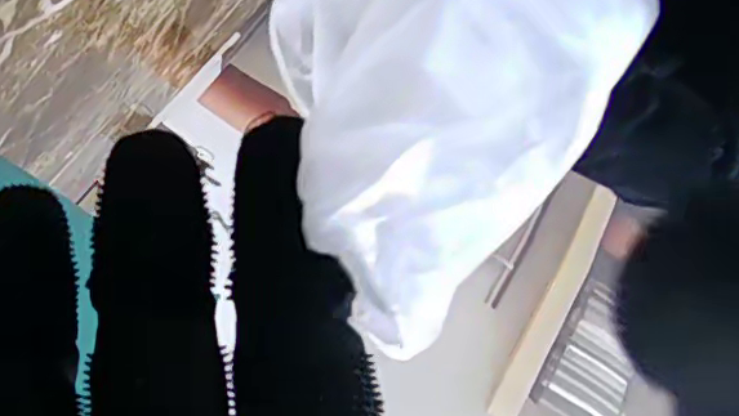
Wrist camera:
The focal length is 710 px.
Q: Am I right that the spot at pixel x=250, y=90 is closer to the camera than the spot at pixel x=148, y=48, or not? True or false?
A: false
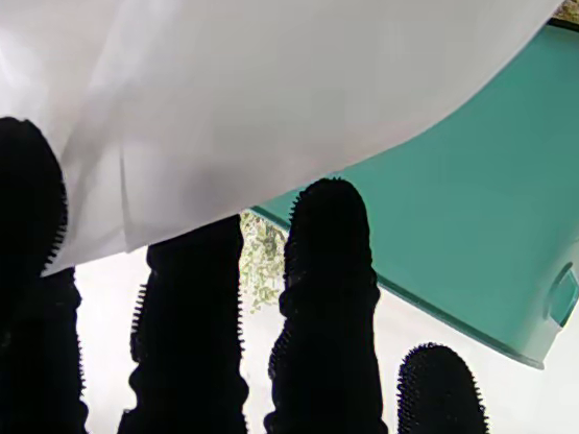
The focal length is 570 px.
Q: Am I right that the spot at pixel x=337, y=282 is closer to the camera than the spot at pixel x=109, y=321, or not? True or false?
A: true
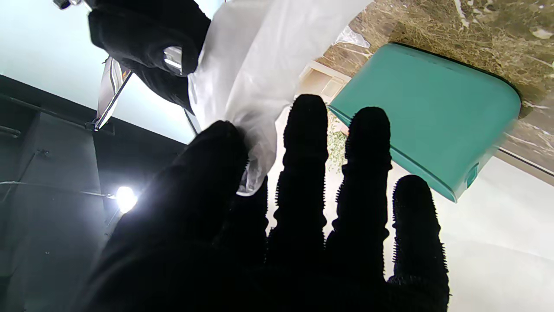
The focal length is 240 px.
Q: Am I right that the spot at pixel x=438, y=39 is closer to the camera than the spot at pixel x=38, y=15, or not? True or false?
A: true
